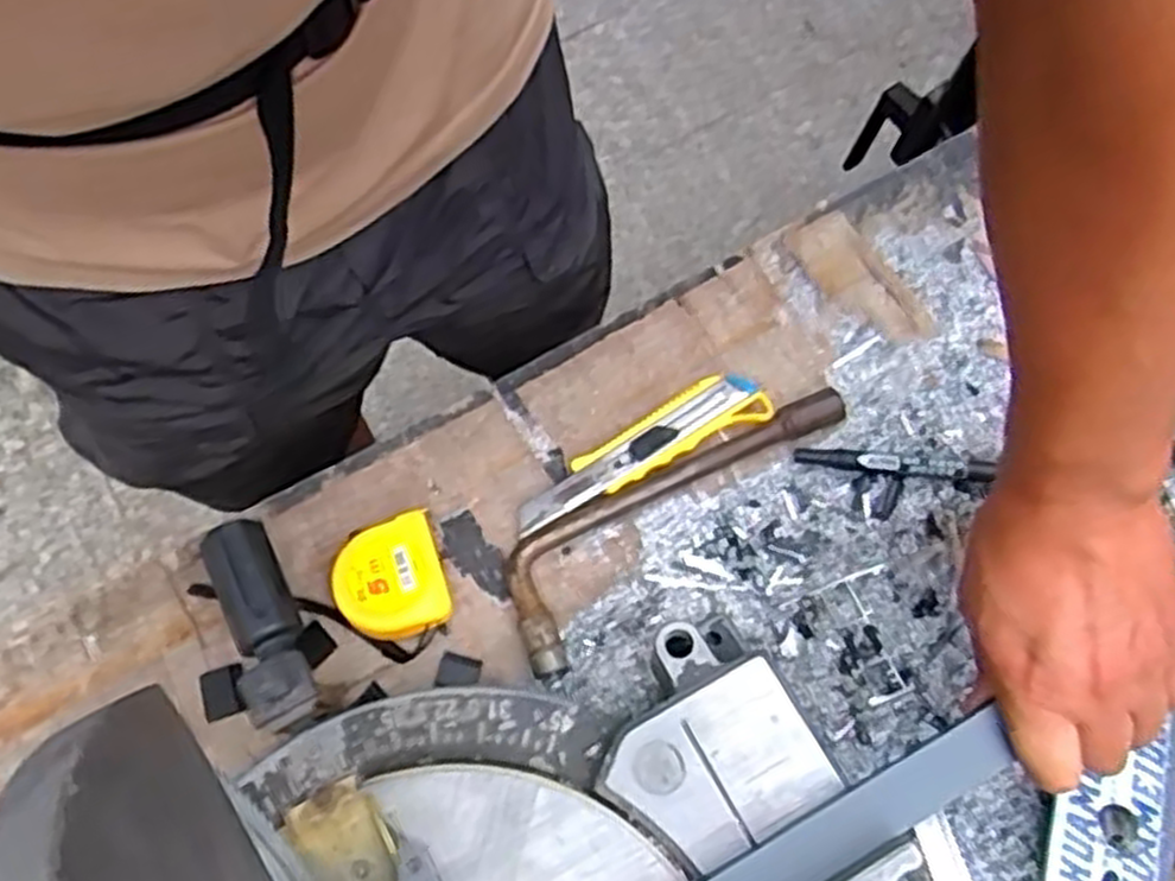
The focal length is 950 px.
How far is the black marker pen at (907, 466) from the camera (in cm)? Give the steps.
Opposite edges: (793, 456), (995, 473)
Physical size across the view: about 13.2 cm
Size in pixels = sqrt((995 - 793)^2 + (473 - 456)^2) = 203 px
Distance = focal length * physical size / size in pixels = 950 * 13.2 / 203 = 61.8 cm
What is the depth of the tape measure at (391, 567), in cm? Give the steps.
Opposite edges: (373, 525), (406, 640)
Physical size across the view: about 7.4 cm
Size in pixels = sqrt((406 - 373)^2 + (640 - 525)^2) = 120 px
Distance = focal length * physical size / size in pixels = 950 * 7.4 / 120 = 58.6 cm
